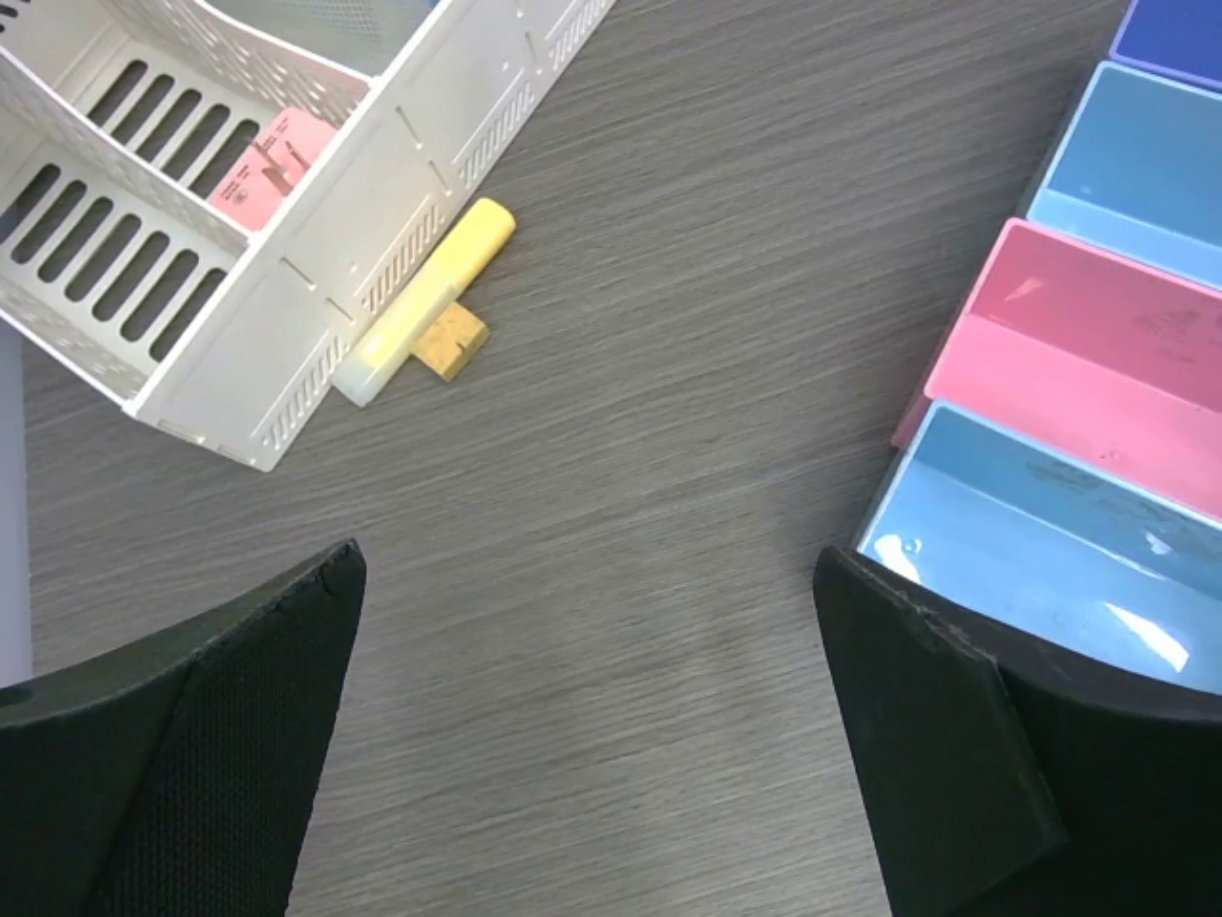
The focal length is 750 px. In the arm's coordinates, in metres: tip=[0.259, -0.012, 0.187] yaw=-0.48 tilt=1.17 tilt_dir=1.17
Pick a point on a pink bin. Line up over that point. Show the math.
Pink bin: at (1083, 348)
Going straight down, the gripper lands at: (672, 623)
Error right in the picture: about 0.174 m
Error up in the picture: about 0.107 m
Picture right, in the arm's axes = (cos(yaw), sin(yaw)) = (cos(-0.48), sin(-0.48)) = (0.887, -0.462)
Picture up, in the arm's axes = (-sin(yaw), cos(yaw)) = (0.462, 0.887)
Move = error right * picture right + error up * picture up = 0.174 * (0.887, -0.462) + 0.107 * (0.462, 0.887) = (0.204, 0.015) m
New position = tip + move = (0.259, -0.012) + (0.204, 0.015) = (0.463, 0.003) m
Length of the move = sqrt(0.204^2 + 0.015^2) = 0.205 m
Already lined up (within 0.02 m)? 0.205 >= 0.02, so no
